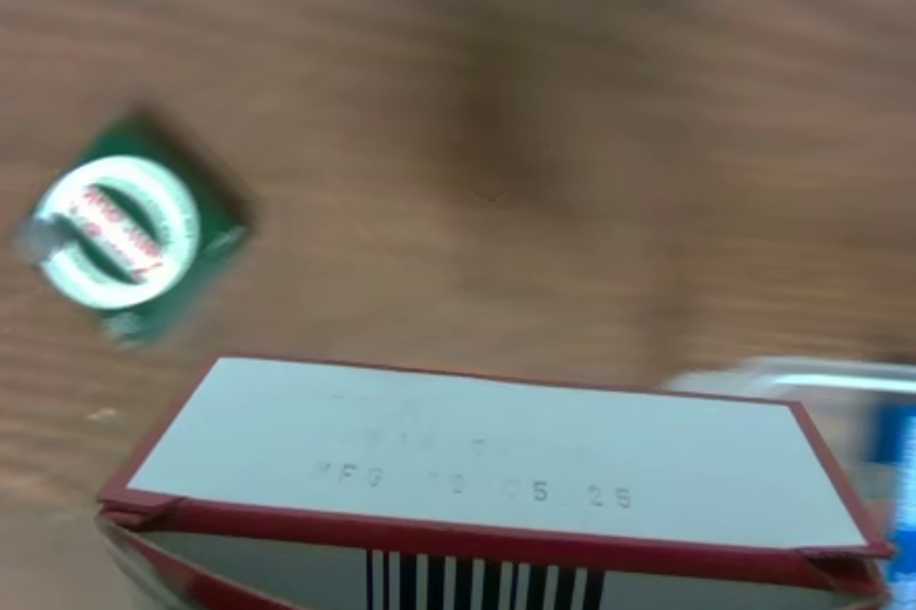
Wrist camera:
<question>gripper aperture needed for the small green Zam-Buk box at (136, 227) (cm)?</question>
<answer>roughly 8cm</answer>
<question>In this picture, how far from the camera is the small green Zam-Buk box at (136, 227) (cm)?</question>
<answer>roughly 26cm</answer>
